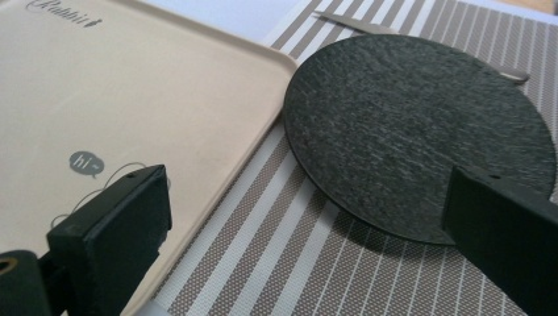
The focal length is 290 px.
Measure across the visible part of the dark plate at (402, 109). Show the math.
Physical size: about 20.5 cm
Opposite edges: (288, 87), (551, 192)
Size in the image = sqrt((551 - 288)^2 + (192 - 87)^2) = 283 px
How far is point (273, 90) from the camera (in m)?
0.272
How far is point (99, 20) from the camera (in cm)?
32.7
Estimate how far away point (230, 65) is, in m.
0.289
